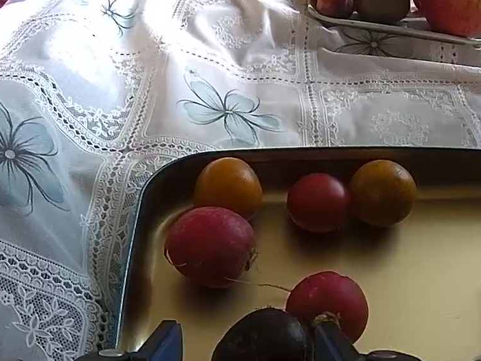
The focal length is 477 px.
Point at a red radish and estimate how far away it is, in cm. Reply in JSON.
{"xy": [328, 305], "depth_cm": 19.8}
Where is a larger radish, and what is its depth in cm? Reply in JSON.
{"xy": [209, 246], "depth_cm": 22.2}
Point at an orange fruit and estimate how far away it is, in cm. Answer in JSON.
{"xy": [227, 188], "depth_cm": 25.3}
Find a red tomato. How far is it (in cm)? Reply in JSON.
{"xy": [318, 202], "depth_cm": 25.4}
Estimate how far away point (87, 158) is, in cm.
28.2
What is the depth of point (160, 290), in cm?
23.4
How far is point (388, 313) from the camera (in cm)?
23.5
